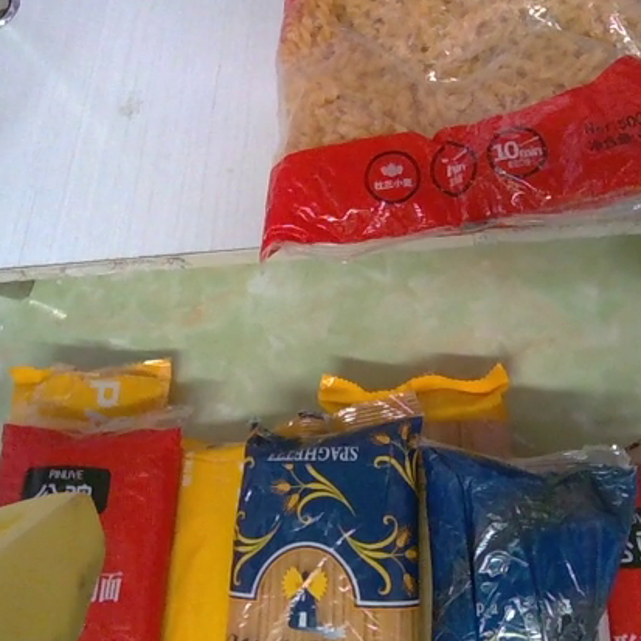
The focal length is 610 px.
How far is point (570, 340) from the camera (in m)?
0.298
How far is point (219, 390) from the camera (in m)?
0.326
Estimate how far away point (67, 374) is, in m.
0.317
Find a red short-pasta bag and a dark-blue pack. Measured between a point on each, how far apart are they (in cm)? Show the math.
Red short-pasta bag: at (471, 83), depth ≈ 24.2 cm
Dark-blue pack: at (526, 543), depth ≈ 21.8 cm
Gap across the image ≈ 17.5 cm
Depth gap = 24.2 - 21.8 = 2.4 cm
Total distance = √(gap across the image² + depth gap²) = √(17.5² + 2.4²) = 17.7 cm
